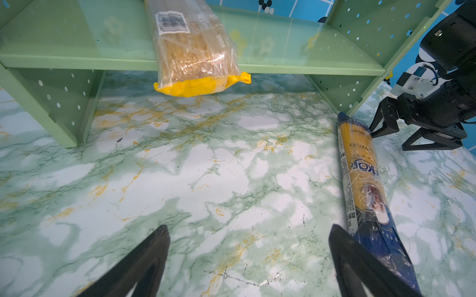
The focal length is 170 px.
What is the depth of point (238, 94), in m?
0.371
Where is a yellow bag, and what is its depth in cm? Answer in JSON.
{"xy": [194, 46], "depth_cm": 13.0}
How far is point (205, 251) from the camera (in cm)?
18.7
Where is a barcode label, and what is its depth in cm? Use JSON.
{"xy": [171, 20], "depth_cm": 14.5}
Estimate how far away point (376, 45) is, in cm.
31.9
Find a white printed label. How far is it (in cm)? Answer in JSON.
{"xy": [352, 225], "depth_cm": 22.9}
